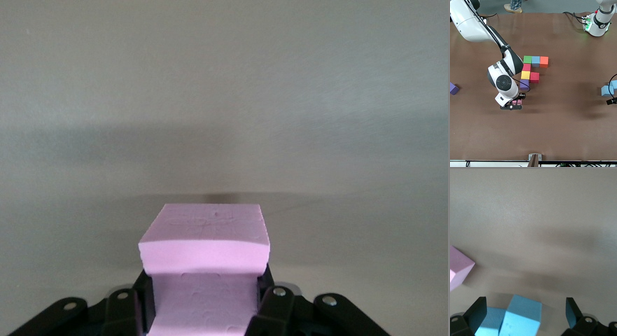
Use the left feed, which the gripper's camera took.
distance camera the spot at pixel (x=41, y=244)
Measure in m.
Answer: Roughly 0.238m.
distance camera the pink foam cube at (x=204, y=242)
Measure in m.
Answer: Roughly 0.131m.
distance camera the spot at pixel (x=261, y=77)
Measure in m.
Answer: Roughly 0.210m.
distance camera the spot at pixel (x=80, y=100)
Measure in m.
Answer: Roughly 0.215m.
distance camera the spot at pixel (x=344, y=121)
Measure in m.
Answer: Roughly 0.214m.
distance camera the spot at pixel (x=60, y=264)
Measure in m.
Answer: Roughly 0.240m.
